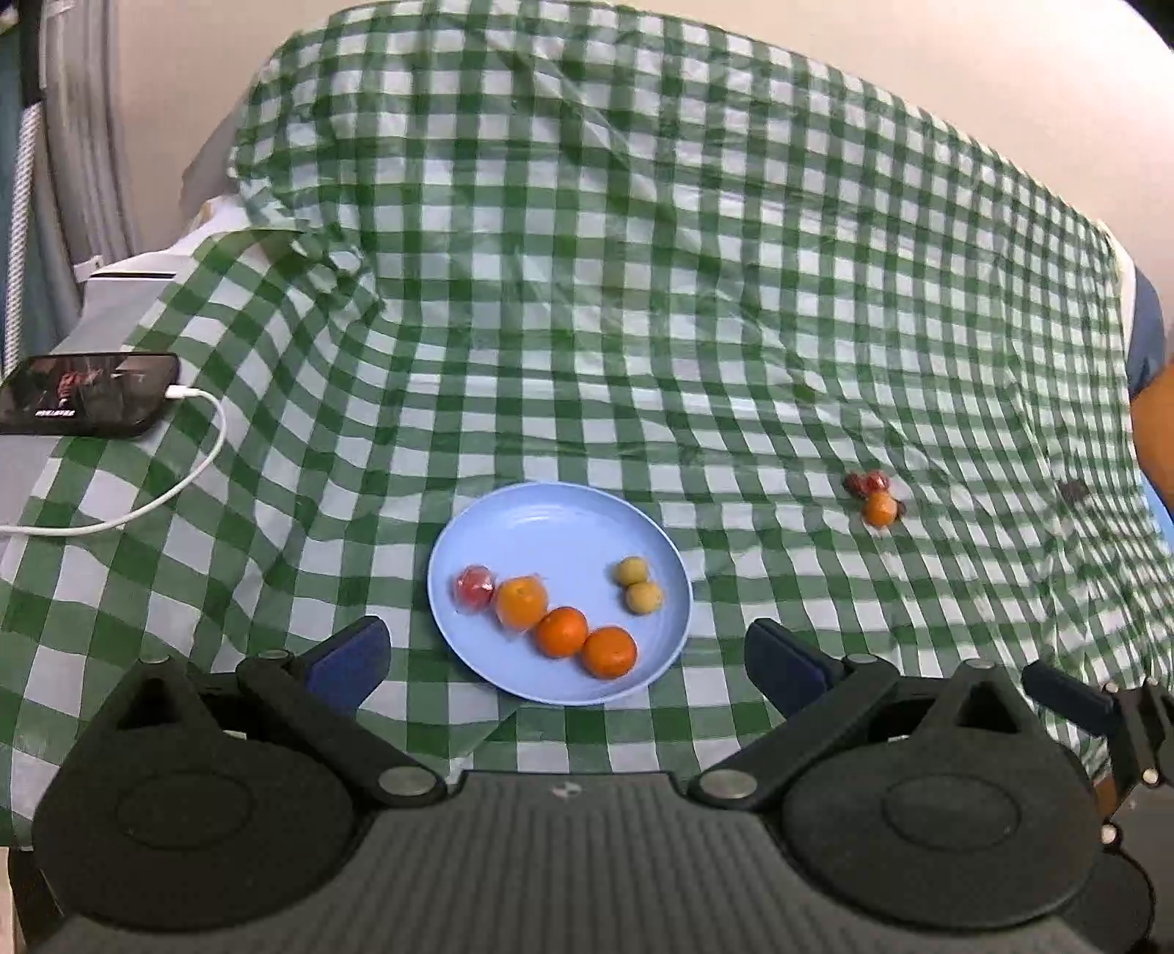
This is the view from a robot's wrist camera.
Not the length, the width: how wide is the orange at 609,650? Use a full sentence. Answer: The true width of the orange at 609,650 is 38 millimetres.
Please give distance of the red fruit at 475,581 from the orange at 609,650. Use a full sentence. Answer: The direct distance between the red fruit at 475,581 and the orange at 609,650 works out to 108 millimetres.
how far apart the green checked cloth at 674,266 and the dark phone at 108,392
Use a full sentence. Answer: From the green checked cloth at 674,266 to the dark phone at 108,392 it is 614 millimetres.
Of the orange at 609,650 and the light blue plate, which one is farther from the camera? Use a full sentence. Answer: Depth comparison of the light blue plate and the orange at 609,650: the farther is the light blue plate.
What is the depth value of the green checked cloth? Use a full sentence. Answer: In this image, the depth of the green checked cloth is roughly 635 millimetres.
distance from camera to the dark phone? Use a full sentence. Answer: The camera sees the dark phone at a depth of 256 millimetres.
